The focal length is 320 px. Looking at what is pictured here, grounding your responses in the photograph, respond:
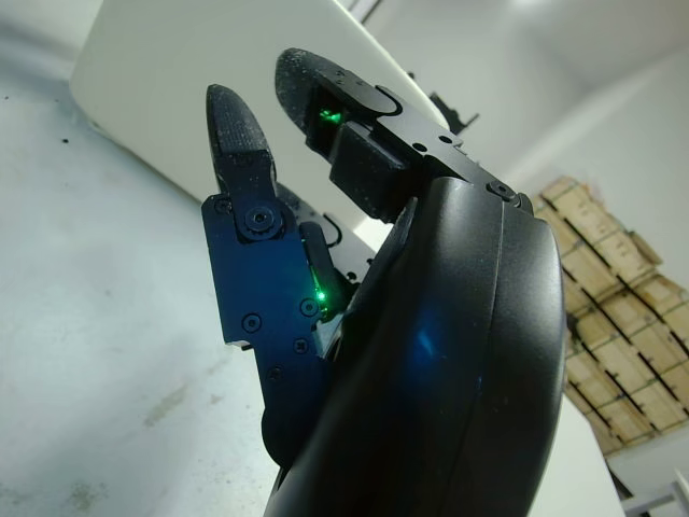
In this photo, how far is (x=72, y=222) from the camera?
6.74 inches

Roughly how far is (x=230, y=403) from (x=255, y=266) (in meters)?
0.123

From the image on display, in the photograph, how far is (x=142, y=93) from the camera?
216mm

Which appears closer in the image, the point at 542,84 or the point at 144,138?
the point at 144,138

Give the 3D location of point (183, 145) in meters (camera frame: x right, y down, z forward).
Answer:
(-0.107, -0.077, 0.232)

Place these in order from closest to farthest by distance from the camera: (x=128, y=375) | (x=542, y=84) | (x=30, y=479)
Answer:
(x=30, y=479) < (x=128, y=375) < (x=542, y=84)

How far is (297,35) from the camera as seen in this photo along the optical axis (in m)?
0.198

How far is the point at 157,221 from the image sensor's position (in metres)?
0.207

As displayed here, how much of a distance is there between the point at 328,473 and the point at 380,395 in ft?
0.050

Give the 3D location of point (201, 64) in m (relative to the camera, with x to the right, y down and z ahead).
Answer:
(-0.085, -0.122, 0.208)

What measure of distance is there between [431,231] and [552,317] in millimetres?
27

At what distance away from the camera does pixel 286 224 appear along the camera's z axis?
77mm

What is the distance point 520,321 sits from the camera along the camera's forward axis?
0.189 feet

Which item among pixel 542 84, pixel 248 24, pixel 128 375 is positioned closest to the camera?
pixel 128 375

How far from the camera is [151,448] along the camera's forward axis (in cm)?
13.3

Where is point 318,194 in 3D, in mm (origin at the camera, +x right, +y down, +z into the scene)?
(-12, -46, 257)

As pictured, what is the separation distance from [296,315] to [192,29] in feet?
0.696

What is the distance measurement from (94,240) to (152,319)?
0.054 meters

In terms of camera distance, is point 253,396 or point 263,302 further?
point 253,396

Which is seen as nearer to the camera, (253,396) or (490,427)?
(490,427)

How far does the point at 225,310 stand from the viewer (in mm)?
72

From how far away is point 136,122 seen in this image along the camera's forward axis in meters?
0.225
